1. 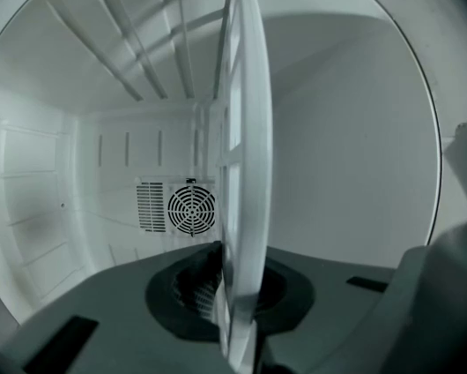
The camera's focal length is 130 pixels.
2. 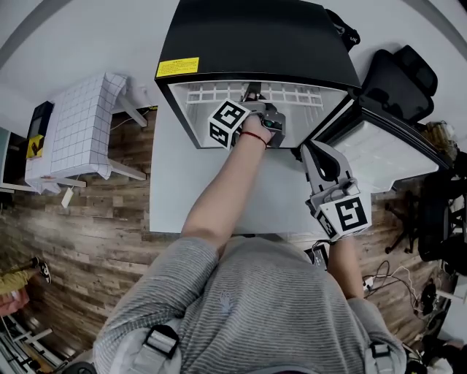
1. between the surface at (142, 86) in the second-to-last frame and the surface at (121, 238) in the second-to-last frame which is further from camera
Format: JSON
{"value": "surface at (121, 238) in the second-to-last frame"}
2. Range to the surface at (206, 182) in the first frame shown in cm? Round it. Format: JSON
{"value_cm": 21}
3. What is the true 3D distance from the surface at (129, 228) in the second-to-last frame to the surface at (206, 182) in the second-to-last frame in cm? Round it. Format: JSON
{"value_cm": 17}
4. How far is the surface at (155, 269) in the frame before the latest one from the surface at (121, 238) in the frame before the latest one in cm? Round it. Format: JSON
{"value_cm": 23}
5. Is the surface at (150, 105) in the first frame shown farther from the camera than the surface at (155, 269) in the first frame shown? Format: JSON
{"value": true}
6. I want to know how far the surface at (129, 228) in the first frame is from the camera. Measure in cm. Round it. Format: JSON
{"value_cm": 20}
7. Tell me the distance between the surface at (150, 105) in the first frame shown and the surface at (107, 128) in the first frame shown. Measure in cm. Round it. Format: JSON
{"value_cm": 9}
